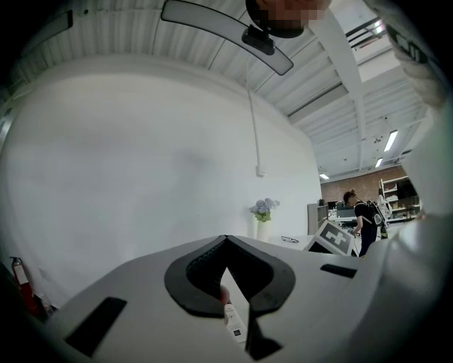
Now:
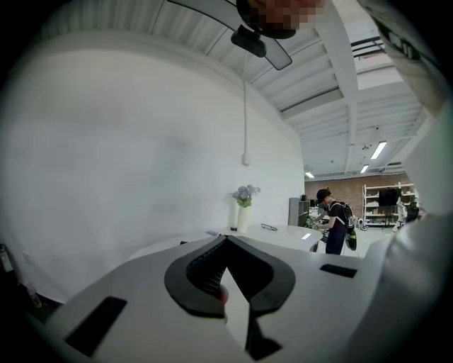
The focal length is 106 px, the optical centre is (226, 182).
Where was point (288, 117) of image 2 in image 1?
[296, 121]
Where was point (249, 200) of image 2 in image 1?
[268, 215]
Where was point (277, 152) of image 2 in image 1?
[290, 158]
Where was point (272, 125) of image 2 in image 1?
[281, 131]
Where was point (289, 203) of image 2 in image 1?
[307, 210]
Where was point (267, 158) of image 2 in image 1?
[281, 166]
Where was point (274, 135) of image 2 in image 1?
[285, 141]
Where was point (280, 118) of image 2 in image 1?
[288, 122]
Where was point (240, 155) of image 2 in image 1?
[254, 167]
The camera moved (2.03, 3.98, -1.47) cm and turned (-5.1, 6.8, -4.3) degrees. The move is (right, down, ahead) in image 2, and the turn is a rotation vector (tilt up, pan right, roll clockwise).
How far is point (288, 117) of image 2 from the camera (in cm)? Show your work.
In image 1: (296, 121)
Lens distortion: too large to triangulate
Depth by eye ~ 159.4 cm
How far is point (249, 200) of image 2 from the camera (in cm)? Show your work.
In image 1: (268, 215)
Lens distortion: small
With the camera's turn undone = (268, 215) rotated by (5.1, -6.8, 4.3) degrees = (251, 206)
Parallax in y = 206 - 200 = 6 px, too small to triangulate
Depth by eye ~ 67.4 cm
